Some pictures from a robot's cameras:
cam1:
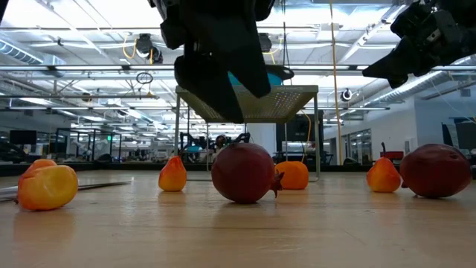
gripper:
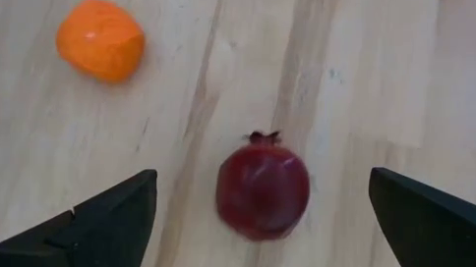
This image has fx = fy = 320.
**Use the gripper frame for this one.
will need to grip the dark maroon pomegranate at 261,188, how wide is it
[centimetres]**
Something like 4.3 cm.

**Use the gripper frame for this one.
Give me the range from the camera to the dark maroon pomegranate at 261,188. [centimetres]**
Around 13.9 cm.

